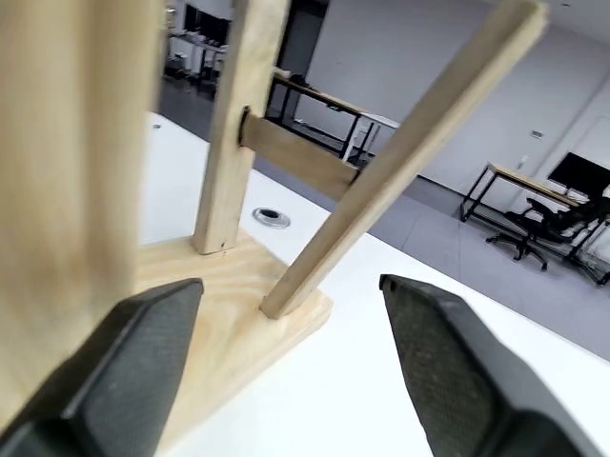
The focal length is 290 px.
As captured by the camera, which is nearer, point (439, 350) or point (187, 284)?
point (439, 350)

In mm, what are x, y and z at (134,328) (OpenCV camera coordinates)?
(-36, 17, 63)

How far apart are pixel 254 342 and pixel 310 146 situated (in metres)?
0.141

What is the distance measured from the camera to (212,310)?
217 mm

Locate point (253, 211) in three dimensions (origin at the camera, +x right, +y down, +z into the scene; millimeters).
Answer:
(-72, -54, 420)

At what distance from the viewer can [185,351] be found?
87mm

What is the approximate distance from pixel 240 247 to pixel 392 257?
0.239m

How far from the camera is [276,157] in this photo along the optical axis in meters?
0.202

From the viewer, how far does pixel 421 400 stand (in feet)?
0.237

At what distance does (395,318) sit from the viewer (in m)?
0.091

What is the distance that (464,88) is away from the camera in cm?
13.5

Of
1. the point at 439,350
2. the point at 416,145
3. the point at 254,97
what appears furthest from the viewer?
the point at 254,97

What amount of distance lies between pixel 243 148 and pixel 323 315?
159 millimetres

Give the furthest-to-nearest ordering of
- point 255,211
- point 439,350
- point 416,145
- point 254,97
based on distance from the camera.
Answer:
point 255,211 > point 254,97 > point 416,145 > point 439,350

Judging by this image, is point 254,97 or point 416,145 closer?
point 416,145

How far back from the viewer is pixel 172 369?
7.7cm

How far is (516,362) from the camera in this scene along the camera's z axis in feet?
0.185

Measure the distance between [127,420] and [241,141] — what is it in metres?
0.196

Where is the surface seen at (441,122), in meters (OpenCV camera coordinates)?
(0.069, -0.062, 0.143)

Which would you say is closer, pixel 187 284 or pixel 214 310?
pixel 187 284

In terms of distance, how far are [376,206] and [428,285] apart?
0.094 meters

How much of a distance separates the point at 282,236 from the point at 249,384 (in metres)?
0.215

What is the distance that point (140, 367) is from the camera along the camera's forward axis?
0.063m
